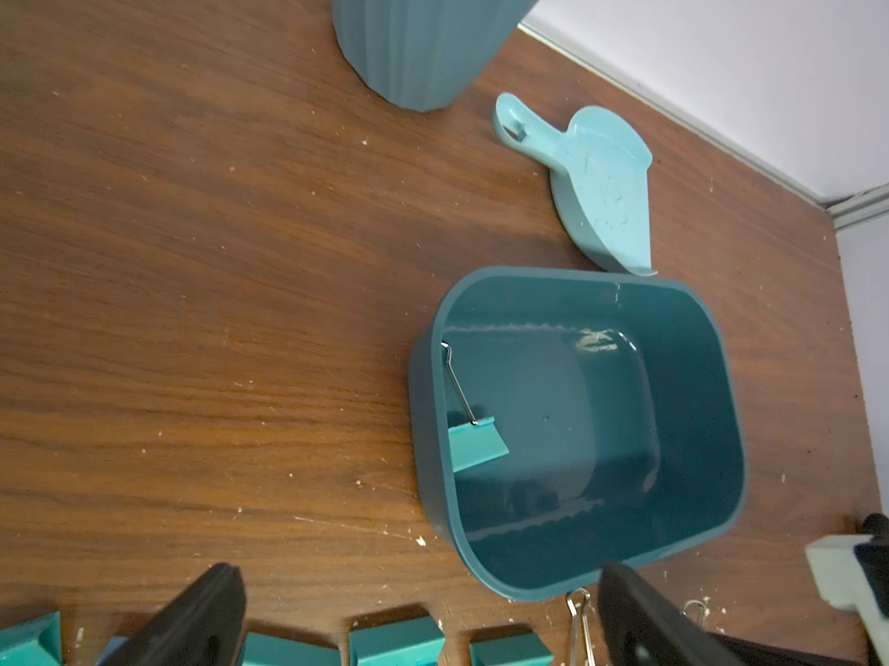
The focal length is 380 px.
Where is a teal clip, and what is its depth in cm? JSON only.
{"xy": [409, 643], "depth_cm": 21.3}
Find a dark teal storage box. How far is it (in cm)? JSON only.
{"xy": [591, 359], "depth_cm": 31.9}
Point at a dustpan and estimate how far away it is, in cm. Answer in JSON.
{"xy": [598, 159], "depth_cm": 36.6}
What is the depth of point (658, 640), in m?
0.068
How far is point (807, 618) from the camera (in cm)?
39.1
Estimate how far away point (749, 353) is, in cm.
43.4
